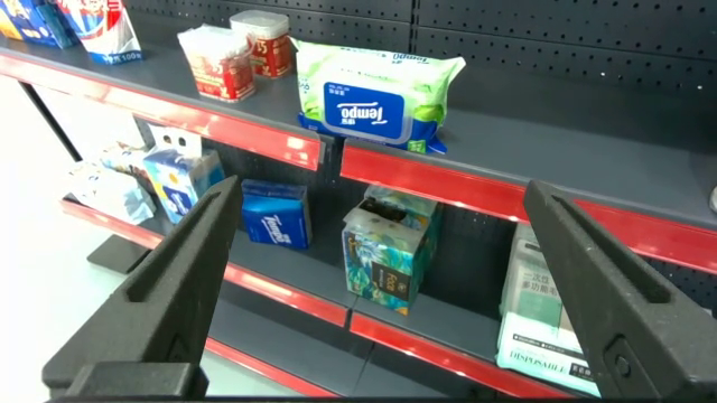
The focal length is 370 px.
Could you estimate how far point (534, 284) is from the camera? Tell me briefly.
Approximately 64.3 cm.
Tell me the distance from the camera to point (159, 131). Tell me briefly.
Somewhere near 75.8 cm.
dist point (194, 142) to point (385, 142)? Tell me briefly.
Around 47.0 cm.
Estimate how far from the lens point (194, 142) is. Tell me briefly.
Depth: 72.8 cm.
